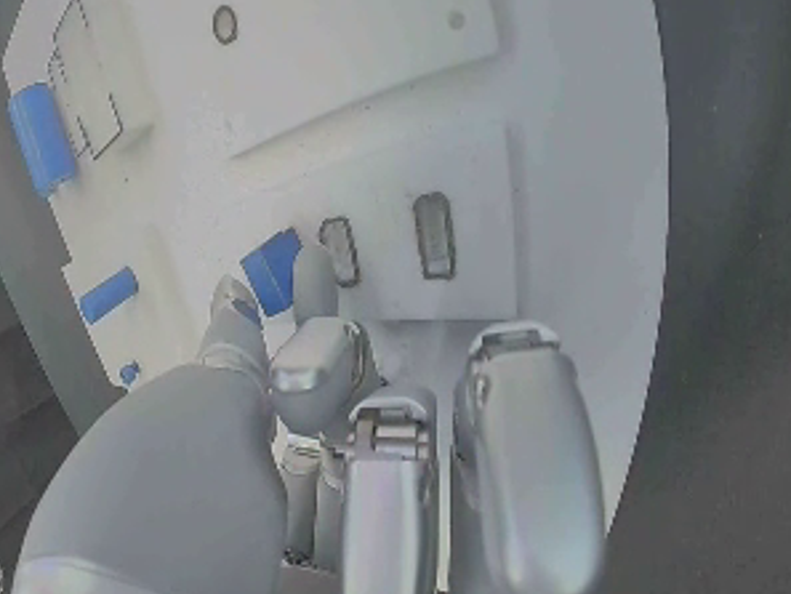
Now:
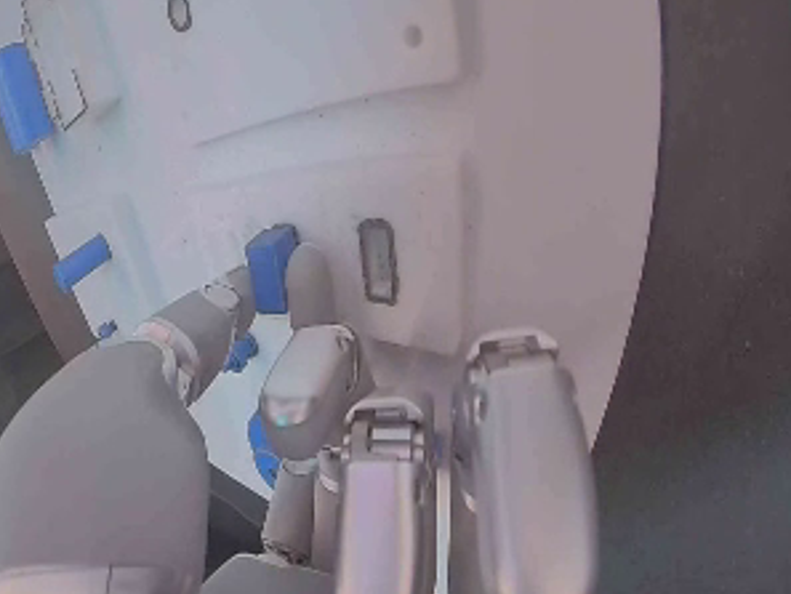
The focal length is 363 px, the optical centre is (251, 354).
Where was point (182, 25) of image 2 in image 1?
[227, 37]
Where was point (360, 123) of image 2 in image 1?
[407, 110]
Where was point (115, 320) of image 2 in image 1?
[137, 360]
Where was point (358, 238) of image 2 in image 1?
[413, 216]
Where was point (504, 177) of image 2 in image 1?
[543, 138]
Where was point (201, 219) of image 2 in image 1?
[242, 232]
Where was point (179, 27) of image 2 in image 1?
[224, 40]
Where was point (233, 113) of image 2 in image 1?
[280, 114]
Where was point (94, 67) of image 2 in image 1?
[129, 91]
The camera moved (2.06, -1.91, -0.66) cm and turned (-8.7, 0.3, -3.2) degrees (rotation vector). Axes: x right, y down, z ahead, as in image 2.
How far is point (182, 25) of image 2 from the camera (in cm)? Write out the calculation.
Match in image 1: (227, 37)
Lens distortion: too large to triangulate
Estimated depth ≈ 10.8 cm
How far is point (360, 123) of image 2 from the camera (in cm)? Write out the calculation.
Match in image 1: (407, 110)
Lens distortion: too large to triangulate
Estimated depth ≈ 9.5 cm
